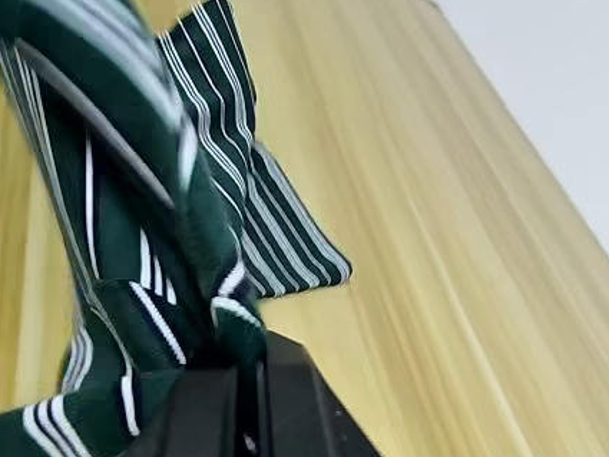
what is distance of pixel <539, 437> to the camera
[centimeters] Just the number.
31.6
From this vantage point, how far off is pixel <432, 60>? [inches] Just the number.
28.2
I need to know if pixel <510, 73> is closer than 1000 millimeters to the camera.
yes
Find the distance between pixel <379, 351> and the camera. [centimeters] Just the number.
28.0
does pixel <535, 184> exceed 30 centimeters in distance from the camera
yes
